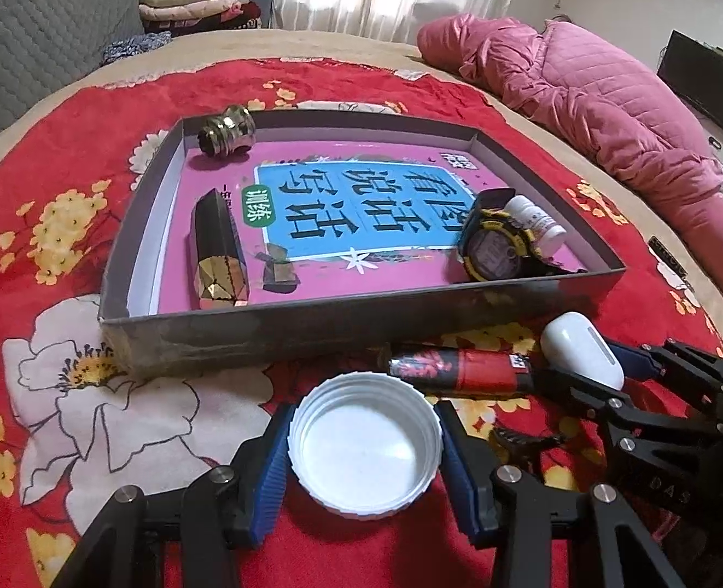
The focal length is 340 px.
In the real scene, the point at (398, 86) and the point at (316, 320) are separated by 54.4 cm, point to point.
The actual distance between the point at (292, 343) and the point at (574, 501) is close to 11.2 cm.
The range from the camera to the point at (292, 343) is 13.0 cm.
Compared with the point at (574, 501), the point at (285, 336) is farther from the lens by 6.5 cm.
